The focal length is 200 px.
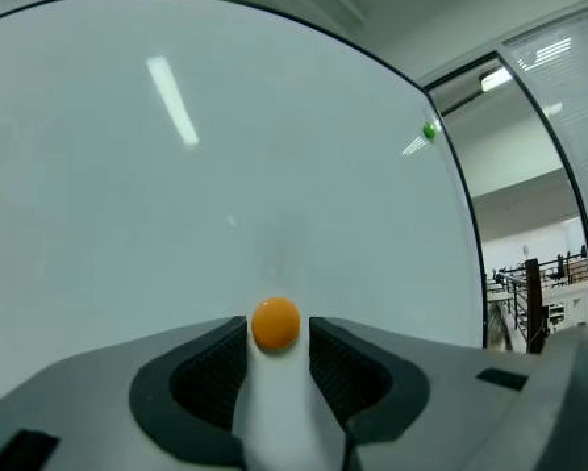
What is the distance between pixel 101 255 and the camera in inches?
3.18

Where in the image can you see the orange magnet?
(274,324)

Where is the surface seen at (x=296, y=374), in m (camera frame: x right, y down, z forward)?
(0.003, 0.091, 0.116)

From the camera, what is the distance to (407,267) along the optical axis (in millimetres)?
178

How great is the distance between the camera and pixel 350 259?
15.1cm

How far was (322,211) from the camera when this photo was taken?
0.148 meters

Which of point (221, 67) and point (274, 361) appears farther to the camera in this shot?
point (221, 67)

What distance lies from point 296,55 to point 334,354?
0.277m

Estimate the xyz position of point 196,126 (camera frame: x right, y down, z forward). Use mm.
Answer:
(-67, -75, 117)

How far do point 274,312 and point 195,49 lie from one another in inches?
9.16

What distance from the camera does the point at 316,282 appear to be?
0.134m

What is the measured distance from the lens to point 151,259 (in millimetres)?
93

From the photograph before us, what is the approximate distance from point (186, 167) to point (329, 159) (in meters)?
0.114

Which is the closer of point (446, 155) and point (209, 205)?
point (209, 205)

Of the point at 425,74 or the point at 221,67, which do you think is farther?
the point at 425,74

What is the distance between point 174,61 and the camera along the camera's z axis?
0.115m

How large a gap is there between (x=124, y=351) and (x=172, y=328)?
0.038m

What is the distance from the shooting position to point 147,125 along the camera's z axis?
0.101m
